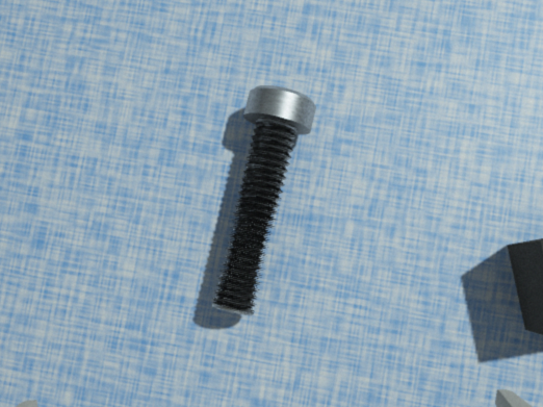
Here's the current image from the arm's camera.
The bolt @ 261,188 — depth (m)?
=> 0.255
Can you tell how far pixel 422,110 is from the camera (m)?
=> 0.278
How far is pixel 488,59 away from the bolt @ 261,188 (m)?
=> 0.125
